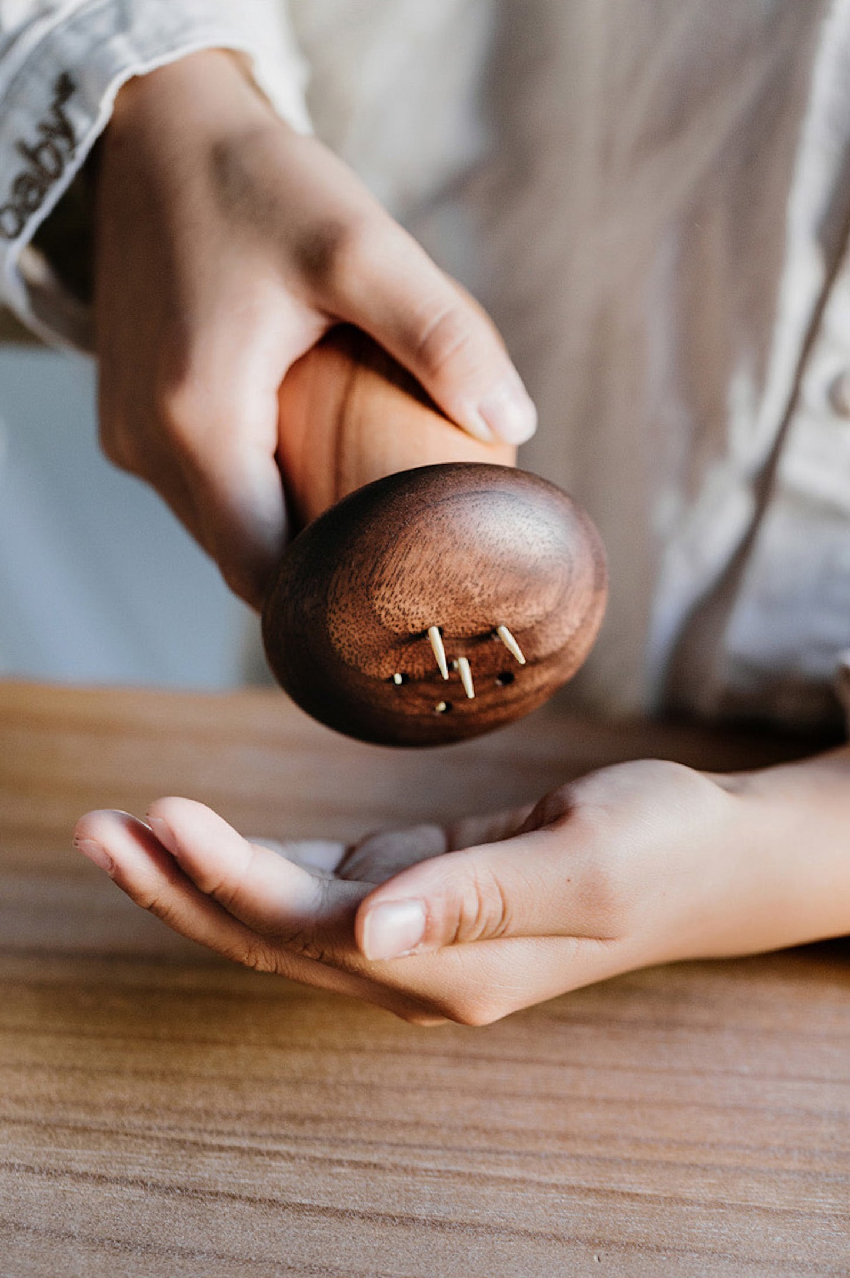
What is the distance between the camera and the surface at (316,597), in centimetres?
~32.6 centimetres
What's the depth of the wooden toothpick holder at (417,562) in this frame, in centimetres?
~31.7 centimetres
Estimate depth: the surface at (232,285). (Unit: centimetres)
~39.2 centimetres
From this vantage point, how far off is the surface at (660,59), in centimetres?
~47.3 centimetres
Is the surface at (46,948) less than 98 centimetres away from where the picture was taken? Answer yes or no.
yes
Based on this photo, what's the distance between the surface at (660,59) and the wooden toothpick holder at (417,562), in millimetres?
~240 millimetres
